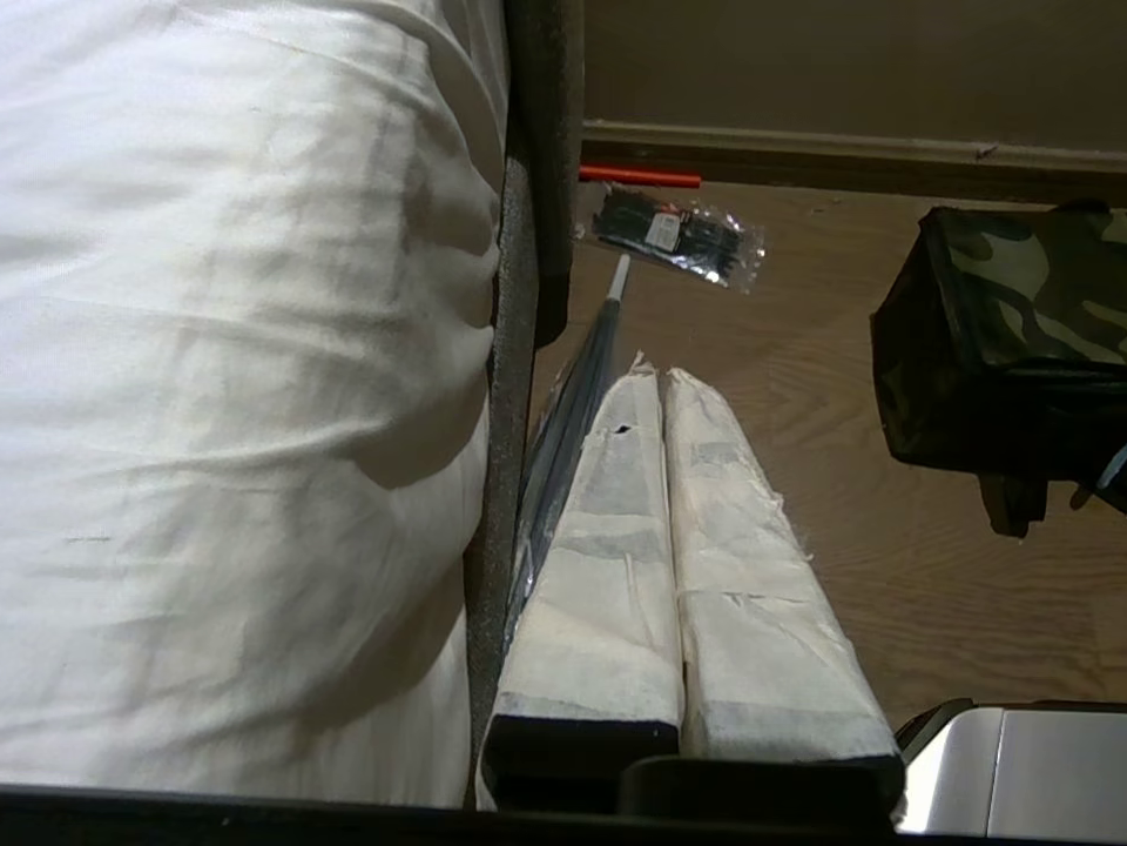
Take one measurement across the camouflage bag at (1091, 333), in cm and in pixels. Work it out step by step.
Real size ≈ 29.2 cm
Edges: (1087, 202), (1097, 493)
Apparent size = √((1097 - 1087)² + (493 - 202)²) = 291 px
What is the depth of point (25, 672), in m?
0.17
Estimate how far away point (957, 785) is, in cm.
44.8
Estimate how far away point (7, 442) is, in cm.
18.8
